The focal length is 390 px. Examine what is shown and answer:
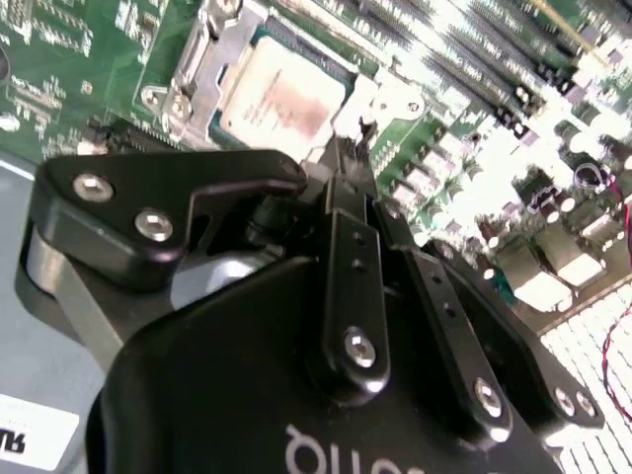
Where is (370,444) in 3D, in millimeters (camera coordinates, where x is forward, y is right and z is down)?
(62, 9, 34)

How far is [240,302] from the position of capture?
7.5cm

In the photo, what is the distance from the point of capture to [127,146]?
0.583 ft

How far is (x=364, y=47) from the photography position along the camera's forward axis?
15.1 centimetres

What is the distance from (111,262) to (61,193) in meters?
0.015

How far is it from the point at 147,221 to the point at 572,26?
164mm

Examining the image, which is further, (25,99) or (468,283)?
(25,99)

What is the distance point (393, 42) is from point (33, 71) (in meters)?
0.149

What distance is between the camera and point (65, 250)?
7.2cm

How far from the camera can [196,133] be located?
0.173 metres

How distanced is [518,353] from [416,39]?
0.116 meters

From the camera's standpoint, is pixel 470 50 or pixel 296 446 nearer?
pixel 296 446

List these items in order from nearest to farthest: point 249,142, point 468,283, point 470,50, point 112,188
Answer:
point 112,188
point 468,283
point 470,50
point 249,142

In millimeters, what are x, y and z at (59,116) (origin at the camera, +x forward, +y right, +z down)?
(174, -114, -54)

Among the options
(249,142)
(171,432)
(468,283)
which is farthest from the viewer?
(249,142)

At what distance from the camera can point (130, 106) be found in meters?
0.170

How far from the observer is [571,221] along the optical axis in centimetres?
19.1

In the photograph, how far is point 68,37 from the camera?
154mm

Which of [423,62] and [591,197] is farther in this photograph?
[591,197]

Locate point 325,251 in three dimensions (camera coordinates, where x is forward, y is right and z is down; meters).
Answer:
(0.092, 0.003, 0.004)

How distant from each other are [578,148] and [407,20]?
9.1 centimetres

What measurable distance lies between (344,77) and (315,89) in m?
0.012

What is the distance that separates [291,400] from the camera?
0.063 meters
